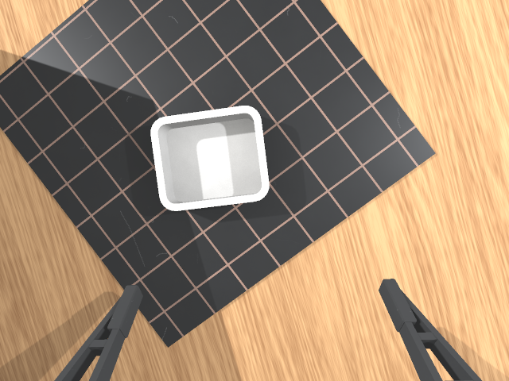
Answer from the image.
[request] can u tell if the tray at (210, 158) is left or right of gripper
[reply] left
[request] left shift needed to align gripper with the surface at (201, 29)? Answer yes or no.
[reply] yes
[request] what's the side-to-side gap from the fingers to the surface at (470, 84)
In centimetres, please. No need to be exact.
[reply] right 19 cm
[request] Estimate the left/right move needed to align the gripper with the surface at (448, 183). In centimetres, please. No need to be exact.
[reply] right 17 cm
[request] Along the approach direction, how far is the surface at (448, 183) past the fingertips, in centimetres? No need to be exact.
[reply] 12 cm
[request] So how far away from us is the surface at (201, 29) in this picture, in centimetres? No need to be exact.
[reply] 23 cm
